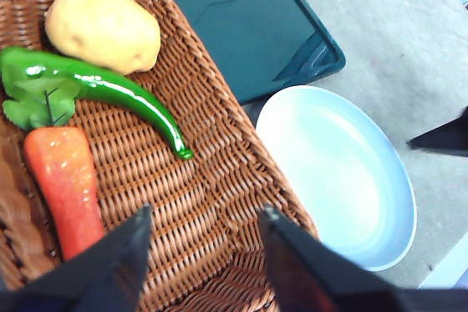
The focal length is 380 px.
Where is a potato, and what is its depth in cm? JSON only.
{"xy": [102, 28], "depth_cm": 28.6}
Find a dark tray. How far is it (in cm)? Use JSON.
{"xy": [255, 33], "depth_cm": 47.1}
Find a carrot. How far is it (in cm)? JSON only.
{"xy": [65, 187], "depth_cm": 24.3}
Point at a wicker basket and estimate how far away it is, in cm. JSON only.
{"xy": [217, 191], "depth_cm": 32.1}
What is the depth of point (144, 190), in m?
0.30
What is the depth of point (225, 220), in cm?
32.0
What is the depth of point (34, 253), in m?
0.21
